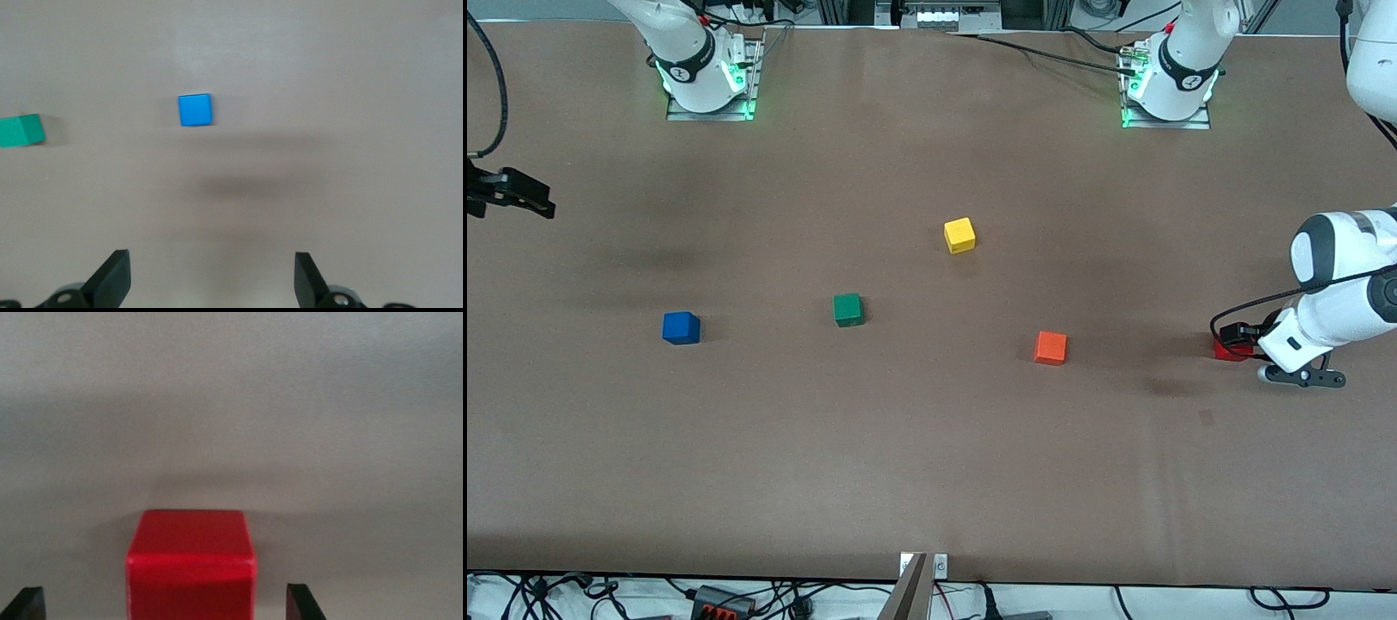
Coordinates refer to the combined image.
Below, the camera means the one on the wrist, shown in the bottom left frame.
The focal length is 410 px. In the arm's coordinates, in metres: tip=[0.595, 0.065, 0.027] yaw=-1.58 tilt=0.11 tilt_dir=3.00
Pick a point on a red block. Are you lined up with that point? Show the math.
Red block: at (190, 586)
Spot straight below the gripper: (168, 593)
Error right in the picture ~ 0.010 m
Error up in the picture ~ 0.008 m
Picture right, in the arm's axes = (cos(yaw), sin(yaw)) = (cos(-1.58), sin(-1.58)) = (-0.009, -1.000)
Picture up, in the arm's axes = (-sin(yaw), cos(yaw)) = (1.000, -0.009)
Move = error right * picture right + error up * picture up = 0.010 * (-0.009, -1.000) + 0.008 * (1.000, -0.009) = (0.008, -0.010) m
Target = tip + move = (0.595, 0.065) + (0.008, -0.010) = (0.603, 0.055) m
Distance to move = sqrt(0.008**2 + (-0.010)**2) = 0.013 m
Lined up (within 0.02 m)? 0.013 < 0.02, so yes
